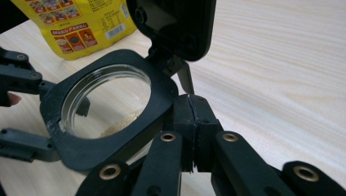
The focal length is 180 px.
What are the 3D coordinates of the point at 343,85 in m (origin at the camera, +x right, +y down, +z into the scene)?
(0.180, -0.013, 0.187)

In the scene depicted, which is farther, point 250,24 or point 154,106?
point 250,24

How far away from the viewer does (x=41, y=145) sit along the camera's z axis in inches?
4.41

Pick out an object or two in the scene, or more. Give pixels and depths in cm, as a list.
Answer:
- flipped-up lid (175, 24): 10.3 cm

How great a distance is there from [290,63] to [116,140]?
0.740 feet

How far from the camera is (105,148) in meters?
0.08

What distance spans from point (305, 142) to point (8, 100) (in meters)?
0.27

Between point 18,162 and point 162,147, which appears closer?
point 162,147

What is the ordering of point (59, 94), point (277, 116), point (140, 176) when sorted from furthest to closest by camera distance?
point (277, 116)
point (59, 94)
point (140, 176)

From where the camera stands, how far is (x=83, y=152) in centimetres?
8.5

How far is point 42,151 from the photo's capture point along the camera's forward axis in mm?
113

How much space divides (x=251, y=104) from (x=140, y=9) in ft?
0.47

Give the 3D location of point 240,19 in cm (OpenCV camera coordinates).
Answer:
(11.0, -12.6, 28.3)

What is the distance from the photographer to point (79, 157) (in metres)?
0.08

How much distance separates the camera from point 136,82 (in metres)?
0.23

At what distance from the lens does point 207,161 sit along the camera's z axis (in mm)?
78

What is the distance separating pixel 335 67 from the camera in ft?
0.66

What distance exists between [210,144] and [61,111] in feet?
0.30
